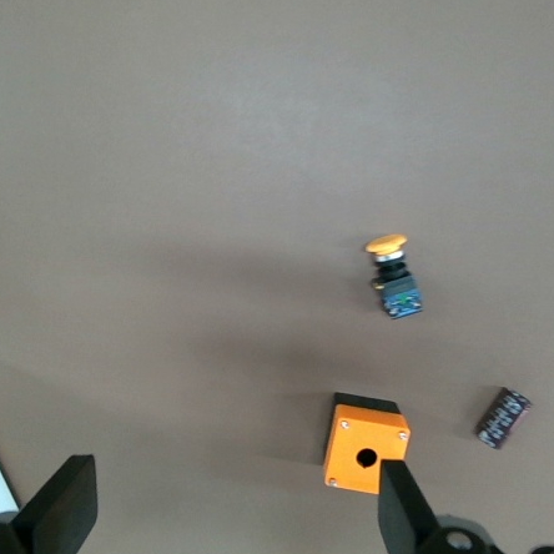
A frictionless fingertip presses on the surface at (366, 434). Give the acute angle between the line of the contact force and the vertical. 2°
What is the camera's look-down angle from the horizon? 79°
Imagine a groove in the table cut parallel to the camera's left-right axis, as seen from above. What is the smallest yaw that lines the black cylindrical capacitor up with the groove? 60°
